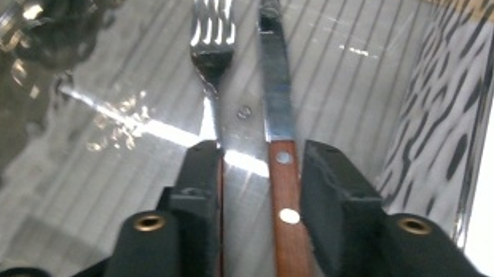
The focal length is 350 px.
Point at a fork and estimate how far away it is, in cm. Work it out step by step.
Position in the image: (212, 26)
Edge pixels: (191, 52), (232, 54)
Size in pixels = √((232 − 191)² + (54 − 52)²) = 41 px
True size ≈ 2.3 cm
Distance = focal length × true size / size in pixels = 350 × 2.3 / 41 = 19.6 cm
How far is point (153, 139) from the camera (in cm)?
17.8
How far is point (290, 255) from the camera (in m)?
0.145
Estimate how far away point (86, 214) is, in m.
0.166
